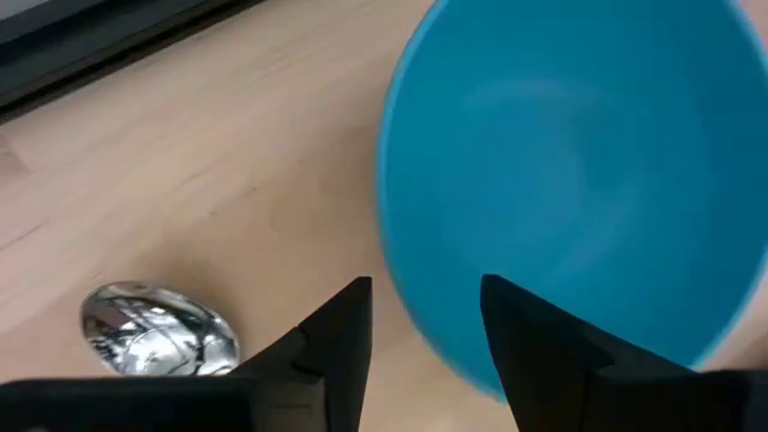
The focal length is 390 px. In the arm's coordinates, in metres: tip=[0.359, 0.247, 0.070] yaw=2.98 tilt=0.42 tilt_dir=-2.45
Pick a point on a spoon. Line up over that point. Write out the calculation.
Spoon: pixel (156, 335)
Going straight down, the gripper lands at: (370, 260)
Error right in the image ~ -0.079 m
Error up in the image ~ -0.019 m
Image right, in the arm's axes = (cos(yaw), sin(yaw)) = (cos(2.98), sin(2.98)) = (-0.987, 0.161)
Image up, in the arm's axes = (-sin(yaw), cos(yaw)) = (-0.161, -0.987)
Move = error right * image right + error up * image up = -0.079 * (-0.987, 0.161) + (-0.019) * (-0.161, -0.987) = (0.081, 0.006) m
Target = tip + move = (0.359, 0.247) + (0.081, 0.006) = (0.440, 0.253) m
Distance to move = sqrt(0.081**2 + 0.006**2) = 0.081 m
Lined up already (within 0.02 m)? 0.081 >= 0.02, so no
